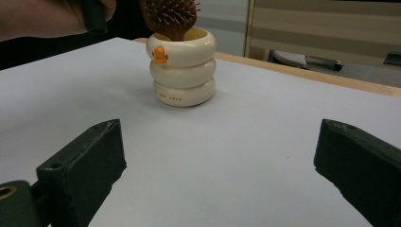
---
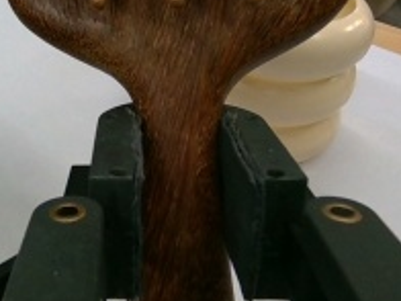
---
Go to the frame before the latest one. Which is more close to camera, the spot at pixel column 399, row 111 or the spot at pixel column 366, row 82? the spot at pixel column 399, row 111
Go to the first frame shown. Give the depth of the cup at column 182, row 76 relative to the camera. roughly 28.4 centimeters
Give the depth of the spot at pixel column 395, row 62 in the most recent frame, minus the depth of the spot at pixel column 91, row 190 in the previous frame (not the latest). 34.2 centimeters
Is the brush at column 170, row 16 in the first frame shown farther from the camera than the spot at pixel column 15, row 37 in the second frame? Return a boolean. false
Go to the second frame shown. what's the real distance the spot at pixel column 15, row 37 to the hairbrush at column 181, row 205 roughly 36.1 centimeters
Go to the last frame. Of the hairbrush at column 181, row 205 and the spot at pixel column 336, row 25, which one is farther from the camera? the spot at pixel column 336, row 25
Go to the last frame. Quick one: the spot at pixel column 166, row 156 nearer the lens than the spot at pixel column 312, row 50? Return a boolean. true
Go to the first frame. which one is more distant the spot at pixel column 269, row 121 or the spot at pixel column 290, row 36 the spot at pixel column 290, row 36
